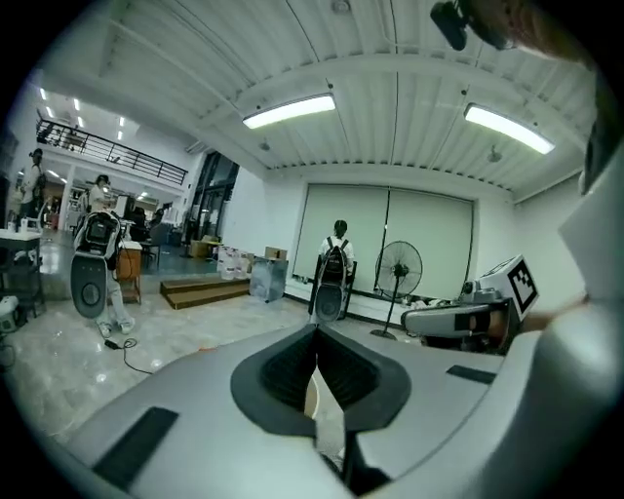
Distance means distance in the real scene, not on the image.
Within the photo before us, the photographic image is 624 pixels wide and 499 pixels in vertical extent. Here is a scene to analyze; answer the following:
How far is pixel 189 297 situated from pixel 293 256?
6.909 ft

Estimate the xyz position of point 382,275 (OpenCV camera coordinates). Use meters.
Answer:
(0.995, 0.352, 2.059)

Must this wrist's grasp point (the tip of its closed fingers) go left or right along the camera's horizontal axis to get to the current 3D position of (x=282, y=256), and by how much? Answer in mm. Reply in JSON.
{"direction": "left", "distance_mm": 717}

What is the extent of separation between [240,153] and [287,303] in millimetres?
3248

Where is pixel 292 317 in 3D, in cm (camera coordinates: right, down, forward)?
(-35.9, 105.0, 222.1)

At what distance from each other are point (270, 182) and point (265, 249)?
168.6 cm

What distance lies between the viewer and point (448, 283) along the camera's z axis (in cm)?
215.9

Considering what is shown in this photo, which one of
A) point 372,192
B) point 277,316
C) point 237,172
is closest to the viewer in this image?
point 277,316

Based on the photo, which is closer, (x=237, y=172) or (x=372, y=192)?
(x=372, y=192)

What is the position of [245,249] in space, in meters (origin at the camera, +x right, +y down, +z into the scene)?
(-1.827, -0.068, 3.616)

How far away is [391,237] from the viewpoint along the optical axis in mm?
2579

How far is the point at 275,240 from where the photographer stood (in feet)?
10.733

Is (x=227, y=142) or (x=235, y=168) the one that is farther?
(x=235, y=168)

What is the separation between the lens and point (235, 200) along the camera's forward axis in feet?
12.743

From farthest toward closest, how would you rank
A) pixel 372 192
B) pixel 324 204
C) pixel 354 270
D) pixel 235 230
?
1. pixel 235 230
2. pixel 324 204
3. pixel 372 192
4. pixel 354 270

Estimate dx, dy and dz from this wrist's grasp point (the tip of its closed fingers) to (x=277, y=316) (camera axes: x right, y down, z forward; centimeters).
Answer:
(-60.3, 95.9, 204.5)

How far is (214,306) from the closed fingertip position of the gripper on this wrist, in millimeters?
2535

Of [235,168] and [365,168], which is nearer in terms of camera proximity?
[365,168]

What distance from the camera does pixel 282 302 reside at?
273.4 centimetres

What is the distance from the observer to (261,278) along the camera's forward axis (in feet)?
8.684

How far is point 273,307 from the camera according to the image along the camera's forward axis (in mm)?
2447

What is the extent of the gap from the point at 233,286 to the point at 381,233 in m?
3.110

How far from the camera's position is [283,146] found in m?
2.399

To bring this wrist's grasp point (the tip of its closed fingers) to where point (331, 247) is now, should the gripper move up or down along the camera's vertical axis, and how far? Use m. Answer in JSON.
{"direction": "up", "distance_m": 0.110}

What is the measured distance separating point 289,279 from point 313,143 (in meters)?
2.706

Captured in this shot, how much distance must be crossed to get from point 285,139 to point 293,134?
0.759 ft

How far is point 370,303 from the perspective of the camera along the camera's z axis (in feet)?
8.202
